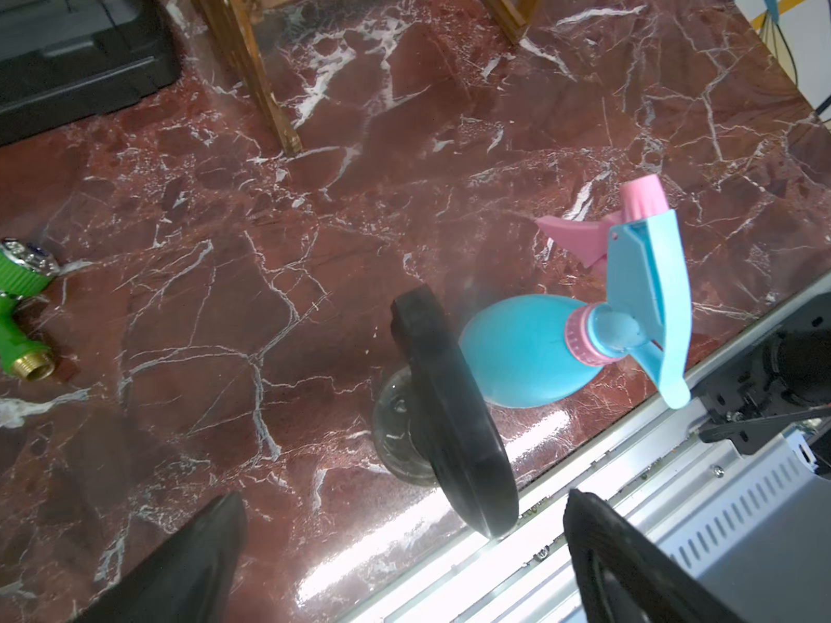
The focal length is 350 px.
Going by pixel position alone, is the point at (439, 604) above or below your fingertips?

The point at (439, 604) appears below the fingertips in the photo.

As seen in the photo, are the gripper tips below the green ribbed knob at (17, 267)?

Yes.

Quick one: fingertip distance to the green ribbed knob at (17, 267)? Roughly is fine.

The gap is 0.35 m.

